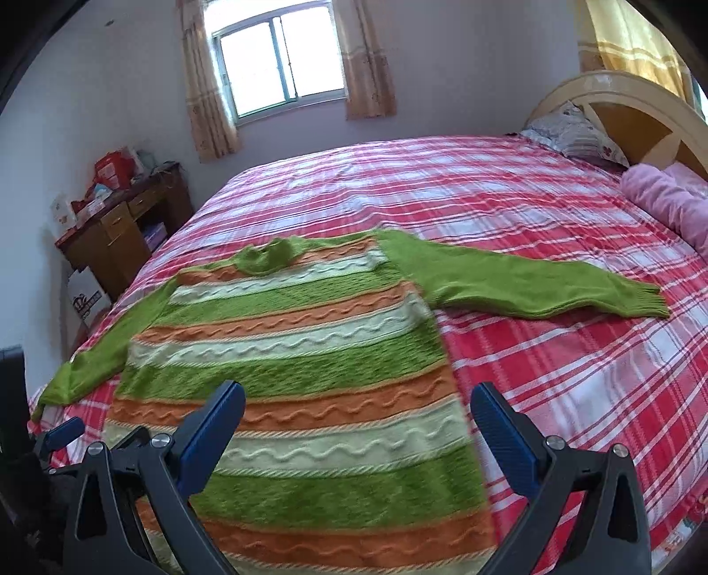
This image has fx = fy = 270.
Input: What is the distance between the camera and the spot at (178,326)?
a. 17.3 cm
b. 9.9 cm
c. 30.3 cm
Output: c
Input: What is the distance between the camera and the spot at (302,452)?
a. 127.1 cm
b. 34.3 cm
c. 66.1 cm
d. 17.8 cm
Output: d
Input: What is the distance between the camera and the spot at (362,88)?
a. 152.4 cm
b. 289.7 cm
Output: a
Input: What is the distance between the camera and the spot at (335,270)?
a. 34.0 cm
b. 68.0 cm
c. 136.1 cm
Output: a
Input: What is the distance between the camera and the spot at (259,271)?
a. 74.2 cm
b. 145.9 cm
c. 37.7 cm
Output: c
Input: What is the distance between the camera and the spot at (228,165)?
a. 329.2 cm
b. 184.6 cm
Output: b
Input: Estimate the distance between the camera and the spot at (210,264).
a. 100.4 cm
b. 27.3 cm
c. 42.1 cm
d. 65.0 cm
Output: c
